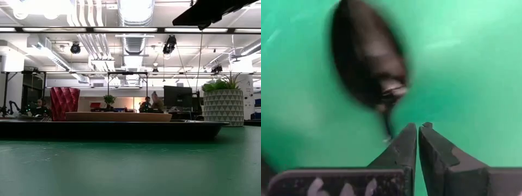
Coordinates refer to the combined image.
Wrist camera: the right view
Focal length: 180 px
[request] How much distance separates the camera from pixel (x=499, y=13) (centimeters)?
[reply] Close to 12.8 cm.
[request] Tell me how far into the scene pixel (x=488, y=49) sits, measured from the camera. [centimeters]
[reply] Roughly 13.8 cm.
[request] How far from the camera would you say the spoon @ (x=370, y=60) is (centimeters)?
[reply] Looks like 12.8 cm.
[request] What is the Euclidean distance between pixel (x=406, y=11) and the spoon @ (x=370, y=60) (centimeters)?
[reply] roughly 4.2 cm
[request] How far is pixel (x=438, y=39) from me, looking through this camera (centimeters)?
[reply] That's 13.0 cm.
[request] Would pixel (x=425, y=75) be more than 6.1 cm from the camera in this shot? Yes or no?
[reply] yes
